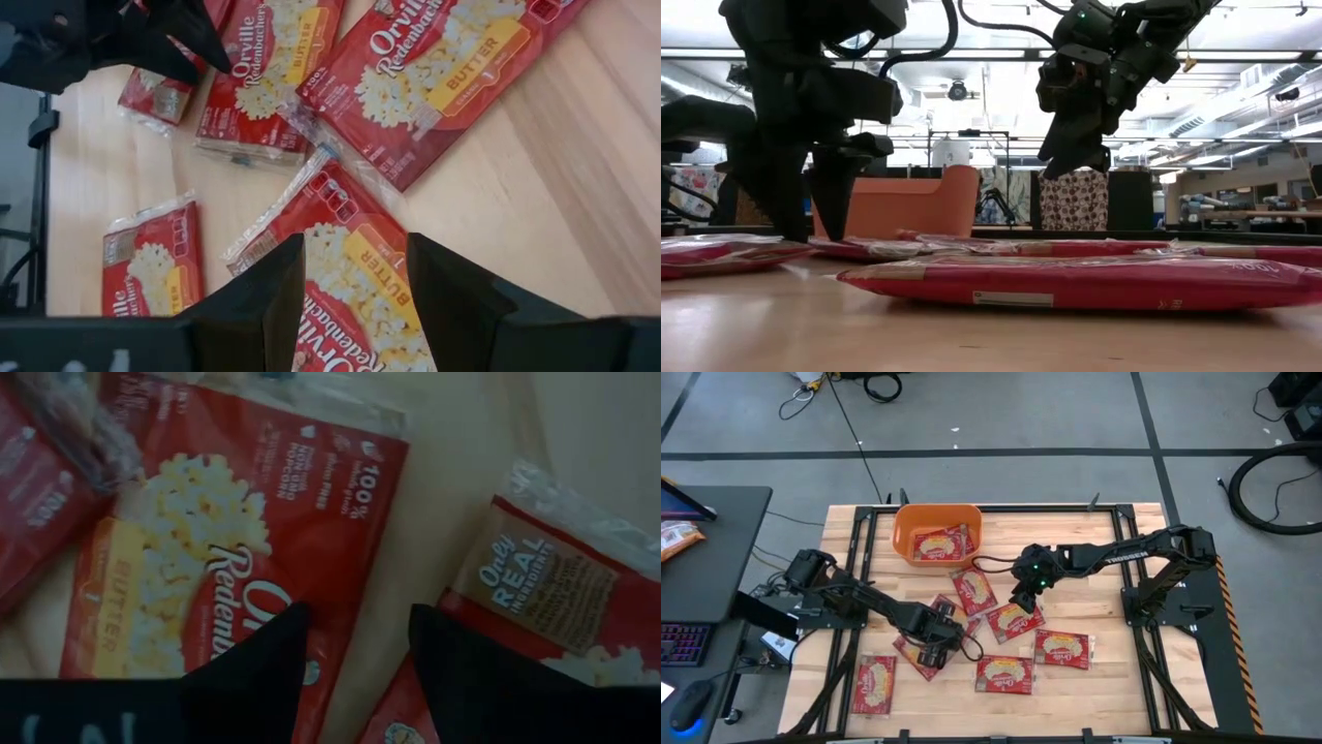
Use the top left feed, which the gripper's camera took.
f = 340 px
Along the camera's viewing axis, the bag @ <351, 257> is 19.3 cm out.
In the tool frame, the up-or-down offset from the tool line to the bag @ <351, 257> is 5.0 cm down.
